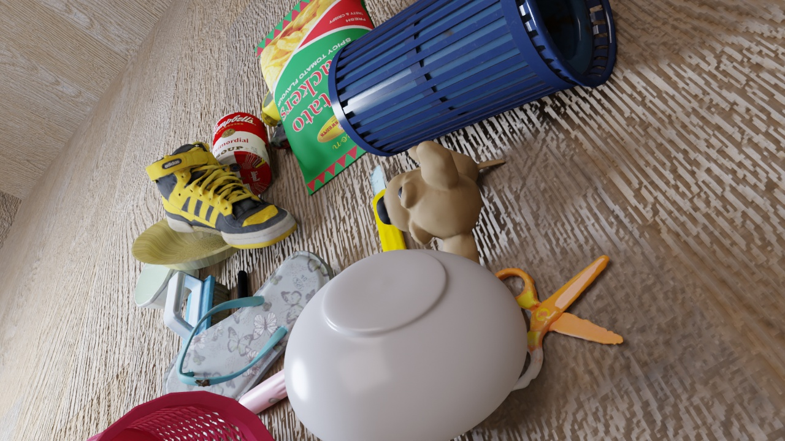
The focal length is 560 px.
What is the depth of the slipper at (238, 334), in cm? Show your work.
Edge pixels: (309, 251), (191, 391)
Real size across the view: about 20.3 cm
Size in the image = sqrt((309 - 191)^2 + (391 - 251)^2) = 183 px
Depth = focal length * real size / size in the image = 560 * 20.3 / 183 = 62.1 cm
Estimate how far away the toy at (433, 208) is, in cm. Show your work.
Edge pixels: (387, 185), (481, 210)
Real size across the view: about 8.6 cm
Size in the image = sqrt((481 - 387)^2 + (210 - 185)^2) = 97 px
Depth = focal length * real size / size in the image = 560 * 8.6 / 97 = 49.6 cm
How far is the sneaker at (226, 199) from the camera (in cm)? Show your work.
Edge pixels: (156, 160), (263, 247)
Real size across the view: about 18.3 cm
Size in the image = sqrt((263 - 156)^2 + (247 - 160)^2) = 138 px
Depth = focal length * real size / size in the image = 560 * 18.3 / 138 = 74.3 cm
